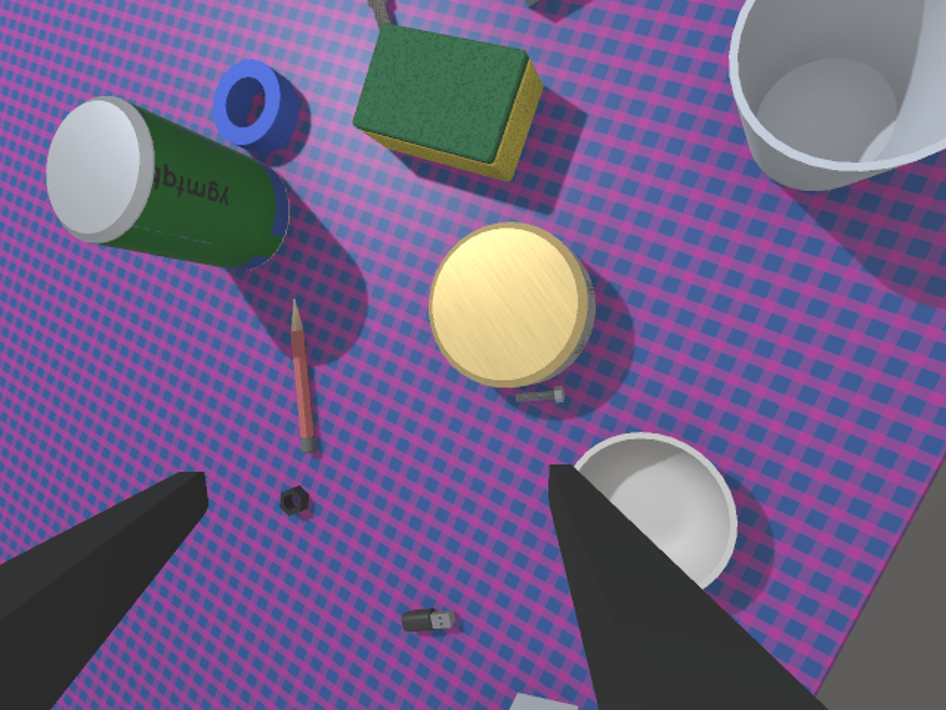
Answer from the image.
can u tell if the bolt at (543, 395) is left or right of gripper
right
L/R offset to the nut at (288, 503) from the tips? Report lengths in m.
left by 0.099 m
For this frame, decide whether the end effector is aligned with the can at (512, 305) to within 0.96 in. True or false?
false
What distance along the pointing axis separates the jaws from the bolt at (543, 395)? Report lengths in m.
approximately 0.189 m
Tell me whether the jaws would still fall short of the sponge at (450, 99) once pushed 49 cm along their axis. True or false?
false
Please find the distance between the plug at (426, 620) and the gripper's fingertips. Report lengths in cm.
approximately 24.8 cm
